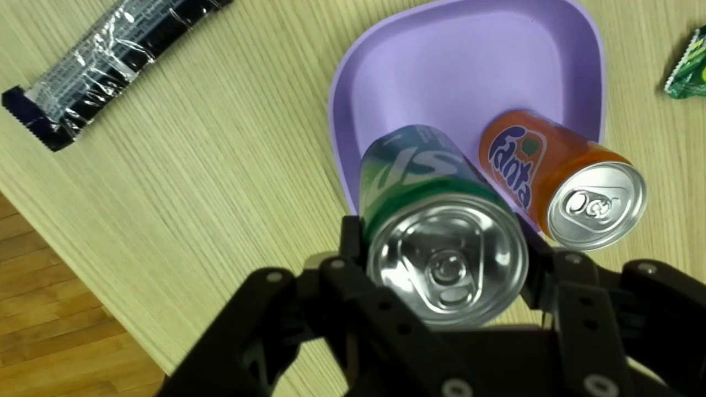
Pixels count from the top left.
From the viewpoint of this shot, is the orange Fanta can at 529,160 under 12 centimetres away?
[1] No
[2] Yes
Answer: [1] No
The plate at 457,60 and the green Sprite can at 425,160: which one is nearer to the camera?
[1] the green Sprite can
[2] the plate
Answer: [1] the green Sprite can
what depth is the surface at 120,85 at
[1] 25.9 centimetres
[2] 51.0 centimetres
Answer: [1] 25.9 centimetres
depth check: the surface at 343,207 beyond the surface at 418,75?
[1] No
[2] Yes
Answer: [2] Yes
